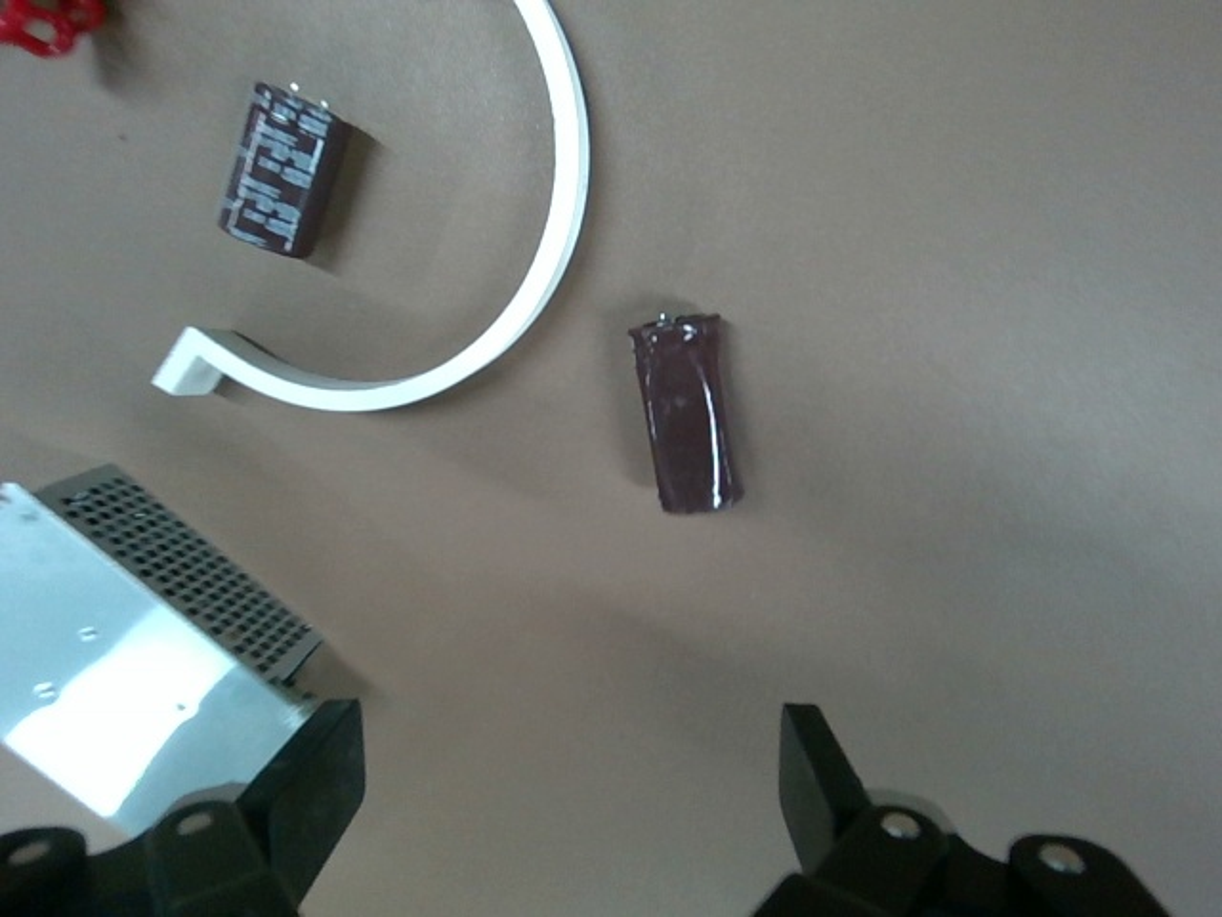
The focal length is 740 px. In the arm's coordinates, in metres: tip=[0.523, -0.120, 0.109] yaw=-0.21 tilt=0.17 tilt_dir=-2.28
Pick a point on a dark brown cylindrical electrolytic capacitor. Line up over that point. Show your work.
Dark brown cylindrical electrolytic capacitor: at (676, 348)
Spot straight below the gripper: (614, 564)
Gap right in the image: about 0.023 m
Gap up in the image: about 0.080 m
Image right, in the arm's axes = (cos(yaw), sin(yaw)) = (cos(-0.21), sin(-0.21)) = (0.978, -0.208)
Image up, in the arm's axes = (-sin(yaw), cos(yaw)) = (0.208, 0.978)
Move = gap right * image right + gap up * image up = 0.023 * (0.978, -0.208) + 0.080 * (0.208, 0.978) = (0.039, 0.073) m
Goal = tip + move = (0.523, -0.120) + (0.039, 0.073) = (0.562, -0.047) m
Distance to move = sqrt(0.039^2 + 0.073^2) = 0.083 m
Lined up to begin with (within 0.02 m)? 0.083 >= 0.02, so no
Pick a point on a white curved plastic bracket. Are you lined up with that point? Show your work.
White curved plastic bracket: at (201, 358)
Spot straight below the gripper: (614, 564)
Gap right in the image: about -0.134 m
Gap up in the image: about 0.079 m
Image right, in the arm's axes = (cos(yaw), sin(yaw)) = (cos(-0.21), sin(-0.21)) = (0.978, -0.208)
Image up, in the arm's axes = (-sin(yaw), cos(yaw)) = (0.208, 0.978)
Move = gap right * image right + gap up * image up = -0.134 * (0.978, -0.208) + 0.079 * (0.208, 0.978) = (-0.115, 0.105) m
Goal = tip + move = (0.523, -0.120) + (-0.115, 0.105) = (0.408, -0.015) m
Distance to move = sqrt((-0.115)^2 + 0.105^2) = 0.156 m
Lined up (within 0.02 m)? 0.156 >= 0.02, so no
